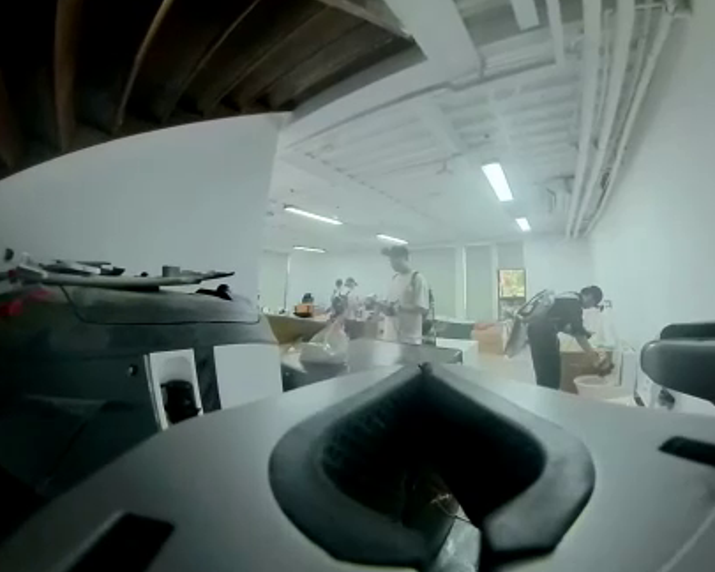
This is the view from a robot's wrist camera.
**Not the pixel distance, the real one: how far is pixel (362, 149) from pixel (562, 184)?
Options: 285 centimeters | 148 centimeters | 40 centimeters | 76 centimeters**
285 centimeters

**Estimate the camera's range to pixel (562, 184).
Options: 286 centimeters | 179 centimeters**
286 centimeters

**Pick the nearer of pixel (452, 69) and pixel (542, 119).
Options: pixel (452, 69) | pixel (542, 119)**
pixel (452, 69)

**How far away does pixel (592, 371) sit from the point where this was shot?
Options: 228 centimeters | 499 centimeters**
228 centimeters

**What depth would a depth sensor at the camera report for pixel (309, 7)?
Options: 71 centimeters | 102 centimeters**
71 centimeters

